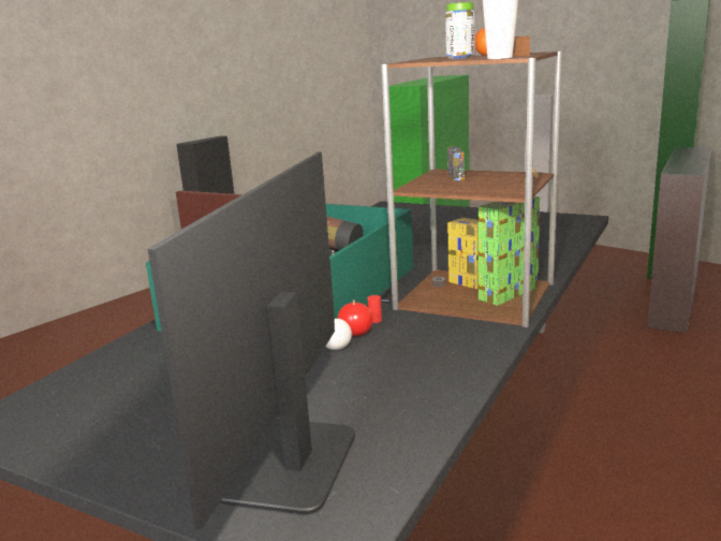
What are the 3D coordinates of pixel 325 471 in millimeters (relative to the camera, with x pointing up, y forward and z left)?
(-304, 1015, 53)

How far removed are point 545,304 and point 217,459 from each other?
3.321 ft

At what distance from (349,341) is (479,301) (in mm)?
378

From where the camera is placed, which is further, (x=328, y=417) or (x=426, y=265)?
(x=426, y=265)

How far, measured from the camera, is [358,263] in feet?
5.24

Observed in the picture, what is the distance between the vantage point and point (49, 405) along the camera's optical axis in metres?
1.28

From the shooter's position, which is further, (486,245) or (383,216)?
(383,216)

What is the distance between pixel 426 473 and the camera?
1013 millimetres

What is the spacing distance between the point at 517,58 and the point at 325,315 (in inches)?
24.93

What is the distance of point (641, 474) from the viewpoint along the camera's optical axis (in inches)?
92.05

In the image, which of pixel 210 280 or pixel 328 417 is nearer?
pixel 210 280

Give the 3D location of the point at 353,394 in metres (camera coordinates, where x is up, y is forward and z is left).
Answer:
(-0.230, 1.249, 0.013)

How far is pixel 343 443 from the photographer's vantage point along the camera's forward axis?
42.61 inches

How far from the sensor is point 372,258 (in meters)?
1.66

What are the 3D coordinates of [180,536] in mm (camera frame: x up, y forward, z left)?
(-362, 916, 245)

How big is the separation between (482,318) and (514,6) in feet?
2.17

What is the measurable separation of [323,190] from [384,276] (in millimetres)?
597

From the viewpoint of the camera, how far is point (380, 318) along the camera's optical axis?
155.8 cm

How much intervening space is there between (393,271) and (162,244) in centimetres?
95.4

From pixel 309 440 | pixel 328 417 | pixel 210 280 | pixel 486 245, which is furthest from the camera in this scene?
pixel 486 245

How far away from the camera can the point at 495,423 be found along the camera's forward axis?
2693 mm

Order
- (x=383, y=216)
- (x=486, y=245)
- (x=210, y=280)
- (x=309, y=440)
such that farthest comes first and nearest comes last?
(x=383, y=216), (x=486, y=245), (x=309, y=440), (x=210, y=280)

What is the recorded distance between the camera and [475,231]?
1.65 meters
